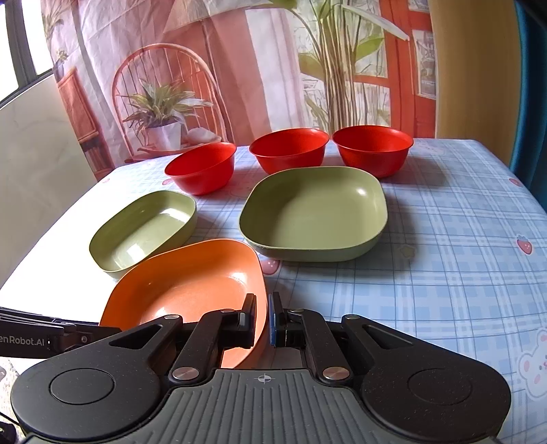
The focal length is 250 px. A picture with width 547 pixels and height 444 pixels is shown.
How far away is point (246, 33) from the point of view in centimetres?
44.5

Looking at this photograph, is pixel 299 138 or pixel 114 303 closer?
pixel 114 303

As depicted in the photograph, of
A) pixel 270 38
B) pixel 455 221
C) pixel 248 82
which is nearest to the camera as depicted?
pixel 455 221

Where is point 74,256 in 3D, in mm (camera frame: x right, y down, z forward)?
(-323, 30, 356)

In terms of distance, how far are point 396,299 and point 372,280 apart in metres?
0.030

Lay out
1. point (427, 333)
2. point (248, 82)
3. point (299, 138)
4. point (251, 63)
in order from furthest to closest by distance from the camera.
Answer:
point (248, 82) → point (251, 63) → point (299, 138) → point (427, 333)

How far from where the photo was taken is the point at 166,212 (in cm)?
36.7

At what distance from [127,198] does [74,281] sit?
0.723 feet

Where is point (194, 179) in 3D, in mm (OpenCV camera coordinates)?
(-97, -86, 352)

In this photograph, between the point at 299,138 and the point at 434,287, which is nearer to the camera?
the point at 434,287

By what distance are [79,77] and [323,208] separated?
99.5cm

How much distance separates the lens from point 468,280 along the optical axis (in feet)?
0.590

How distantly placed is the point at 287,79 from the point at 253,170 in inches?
10.89

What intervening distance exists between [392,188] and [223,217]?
0.763ft

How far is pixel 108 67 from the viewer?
0.580 m

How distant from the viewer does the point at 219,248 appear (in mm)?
223

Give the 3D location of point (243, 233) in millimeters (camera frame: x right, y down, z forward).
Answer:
(-17, -5, 244)

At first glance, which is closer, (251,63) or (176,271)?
(176,271)

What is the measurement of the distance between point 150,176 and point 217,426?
0.576 metres

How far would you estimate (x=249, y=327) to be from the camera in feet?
0.315

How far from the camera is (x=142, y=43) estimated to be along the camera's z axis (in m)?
0.507

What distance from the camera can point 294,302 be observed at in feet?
0.708

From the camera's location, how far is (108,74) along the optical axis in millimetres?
603
